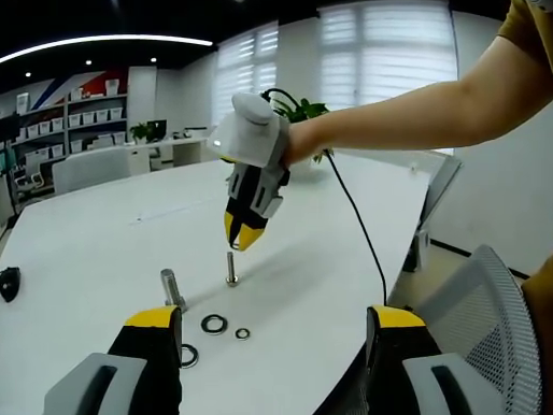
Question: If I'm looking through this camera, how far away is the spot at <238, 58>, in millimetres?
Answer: I'd say 3096 millimetres.

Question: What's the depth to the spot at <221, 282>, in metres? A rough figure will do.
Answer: That's 0.35 metres.

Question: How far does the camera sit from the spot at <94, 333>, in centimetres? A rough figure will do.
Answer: It's 20 centimetres away.

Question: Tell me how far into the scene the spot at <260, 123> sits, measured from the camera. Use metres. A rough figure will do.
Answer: Close to 0.21 metres.

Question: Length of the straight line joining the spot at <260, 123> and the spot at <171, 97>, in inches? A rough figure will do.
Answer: The distance is about 205 inches.

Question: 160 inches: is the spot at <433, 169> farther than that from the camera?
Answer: No.

